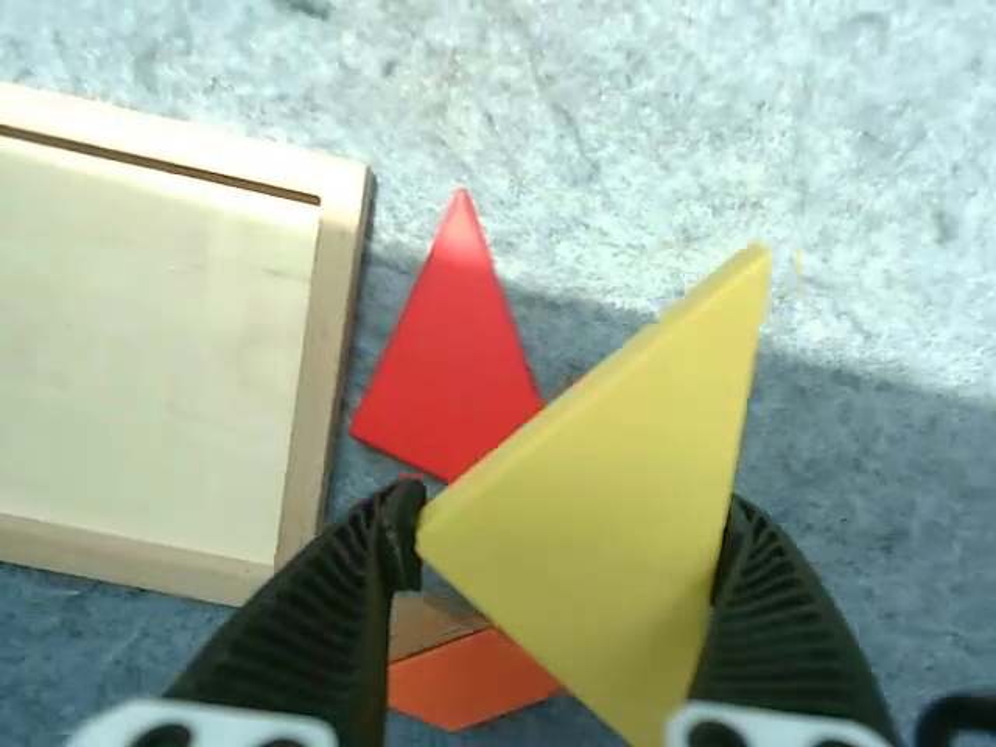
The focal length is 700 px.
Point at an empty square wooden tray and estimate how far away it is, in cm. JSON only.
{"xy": [313, 405], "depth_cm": 17.5}
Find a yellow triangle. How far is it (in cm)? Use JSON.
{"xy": [623, 515], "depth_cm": 11.5}
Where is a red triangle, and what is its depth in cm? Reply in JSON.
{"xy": [453, 358], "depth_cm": 17.2}
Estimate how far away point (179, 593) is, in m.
0.19
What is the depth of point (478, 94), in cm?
16.7
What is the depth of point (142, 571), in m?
0.19
